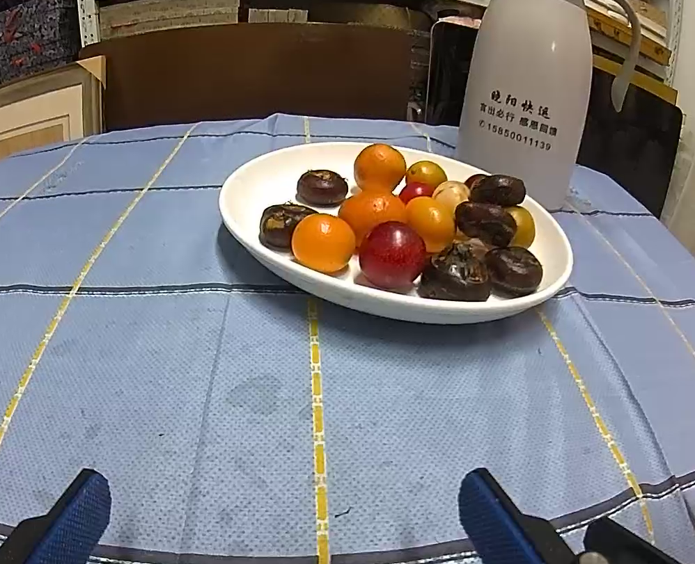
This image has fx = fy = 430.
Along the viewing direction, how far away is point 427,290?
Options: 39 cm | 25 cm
25 cm
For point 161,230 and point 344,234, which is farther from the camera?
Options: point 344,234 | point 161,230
point 161,230
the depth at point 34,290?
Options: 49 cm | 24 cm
24 cm
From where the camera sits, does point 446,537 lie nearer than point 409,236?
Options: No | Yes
Yes
